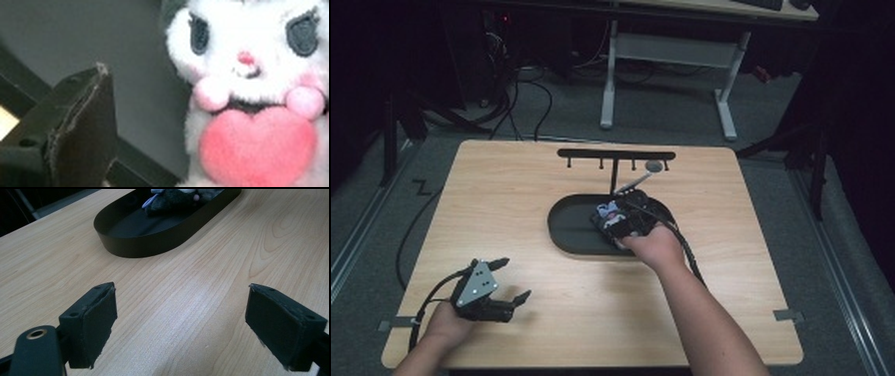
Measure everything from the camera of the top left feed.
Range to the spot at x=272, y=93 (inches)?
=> approx. 4.6 in
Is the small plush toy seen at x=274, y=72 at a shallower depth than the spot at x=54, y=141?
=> nope
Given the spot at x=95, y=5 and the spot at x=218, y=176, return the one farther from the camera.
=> the spot at x=95, y=5
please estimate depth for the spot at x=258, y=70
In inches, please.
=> approx. 4.6 in
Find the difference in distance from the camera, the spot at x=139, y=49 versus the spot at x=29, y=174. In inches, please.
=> approx. 3.9 in
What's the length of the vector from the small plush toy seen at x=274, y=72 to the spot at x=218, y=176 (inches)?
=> approx. 1.3 in
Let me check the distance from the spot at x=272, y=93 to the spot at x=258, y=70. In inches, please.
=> approx. 0.3 in
